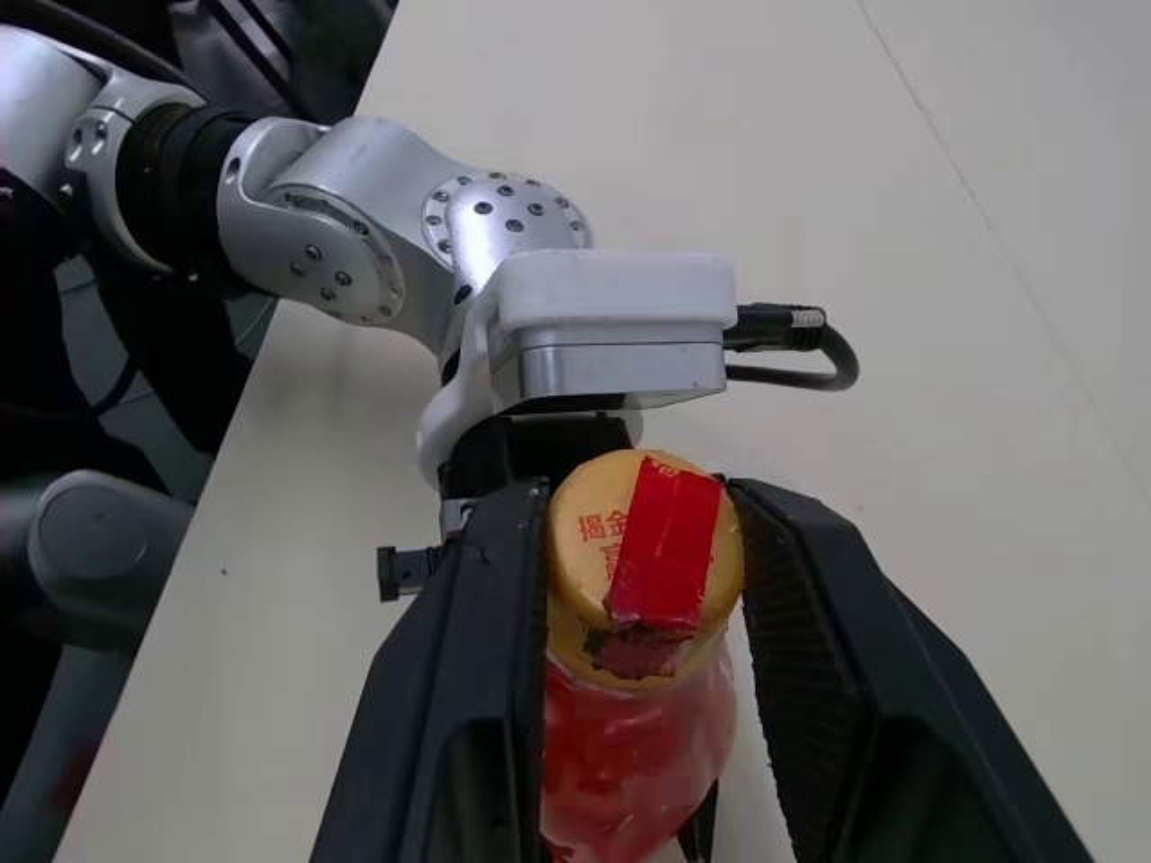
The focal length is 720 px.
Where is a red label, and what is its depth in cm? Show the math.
Pixel: (666, 549)
Edge pixels: (649, 626), (680, 471)
Apparent size = sqrt((680 - 649)^2 + (626 - 471)^2) = 158 px
Actual size: about 2.1 cm
Distance = focal length * actual size / apparent size = 720 * 2.1 / 158 = 9.6 cm
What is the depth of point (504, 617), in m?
0.069
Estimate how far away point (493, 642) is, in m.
0.066
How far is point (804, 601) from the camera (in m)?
0.073
